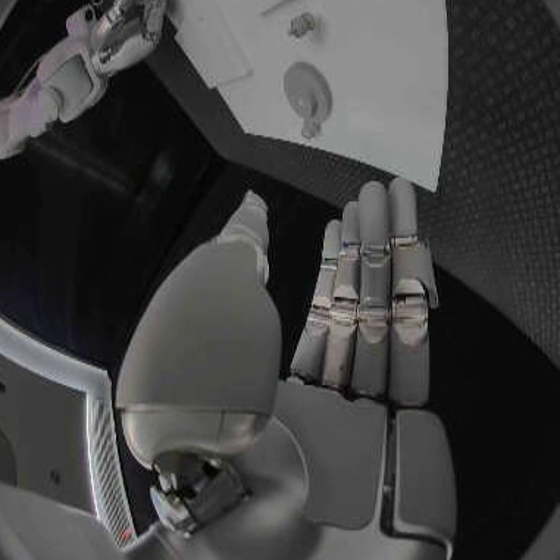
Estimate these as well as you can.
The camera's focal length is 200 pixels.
Report the depth value at the point at (x=356, y=118). Round it.

~15 centimetres

Which is closest to the camera between the point at (x=231, y=112) and the point at (x=349, y=143)?

the point at (x=349, y=143)

depth of the point at (x=360, y=53)
Round it.

~10 centimetres

